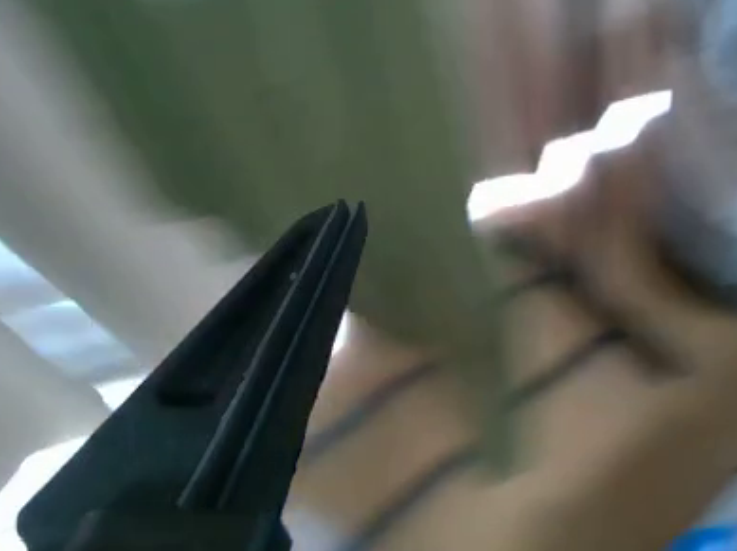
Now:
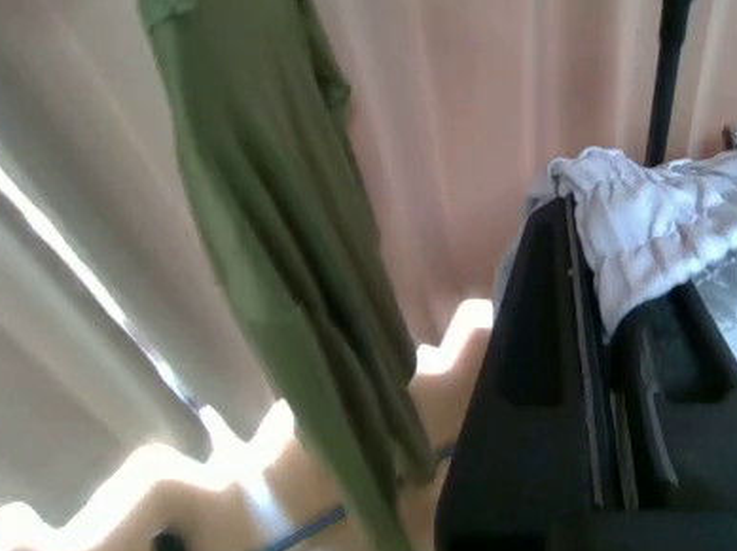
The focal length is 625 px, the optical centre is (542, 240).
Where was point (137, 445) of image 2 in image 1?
[51, 426]
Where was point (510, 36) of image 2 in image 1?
out of view
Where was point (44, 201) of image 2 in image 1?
out of view
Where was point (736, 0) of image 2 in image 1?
out of view
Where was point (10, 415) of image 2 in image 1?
out of view
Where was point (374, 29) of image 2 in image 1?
out of view
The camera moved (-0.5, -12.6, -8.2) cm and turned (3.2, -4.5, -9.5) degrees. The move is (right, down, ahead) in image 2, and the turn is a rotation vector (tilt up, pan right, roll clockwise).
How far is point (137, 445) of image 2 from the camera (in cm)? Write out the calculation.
In image 1: (51, 426)
Lens distortion: too large to triangulate
Depth: about 94.7 cm
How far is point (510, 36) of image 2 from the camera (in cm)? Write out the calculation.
In image 1: out of view, so can't triangulate
Depth: about 80.4 cm
